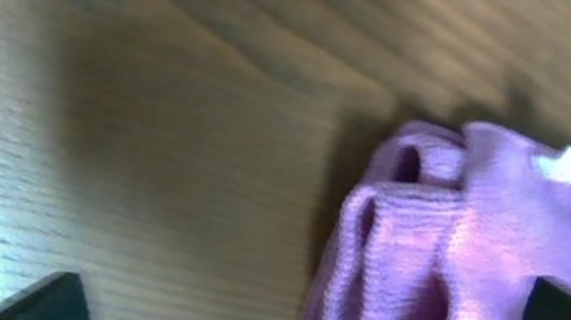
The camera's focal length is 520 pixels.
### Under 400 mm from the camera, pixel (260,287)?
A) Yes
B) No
A)

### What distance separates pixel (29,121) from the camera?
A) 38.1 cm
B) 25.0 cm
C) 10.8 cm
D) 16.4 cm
D)

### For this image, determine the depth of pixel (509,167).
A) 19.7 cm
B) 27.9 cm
A)

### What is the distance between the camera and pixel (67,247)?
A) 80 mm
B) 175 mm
B)

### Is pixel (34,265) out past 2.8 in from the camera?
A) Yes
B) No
A)

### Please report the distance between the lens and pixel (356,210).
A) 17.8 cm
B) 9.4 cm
A)

